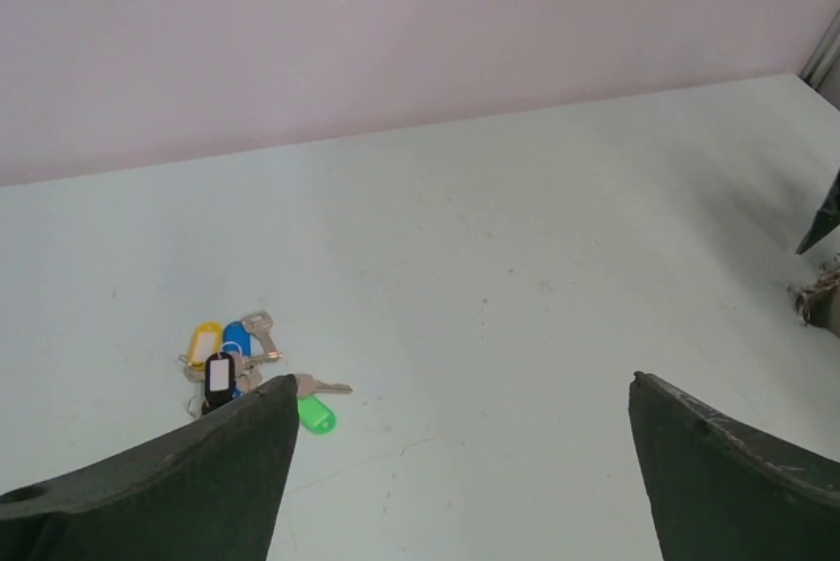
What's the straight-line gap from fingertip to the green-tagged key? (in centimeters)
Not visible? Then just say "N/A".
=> 33 cm.
